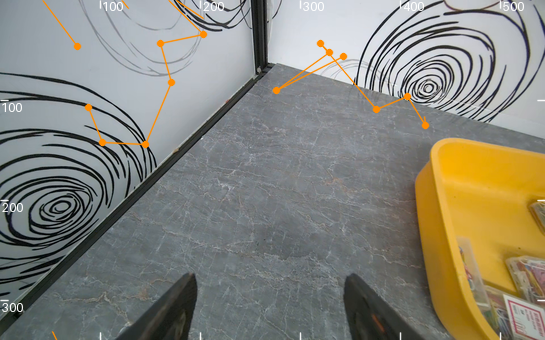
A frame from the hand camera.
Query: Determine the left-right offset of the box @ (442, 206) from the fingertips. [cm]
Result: right 19.2 centimetres
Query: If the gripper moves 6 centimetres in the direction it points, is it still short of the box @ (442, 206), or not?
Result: yes
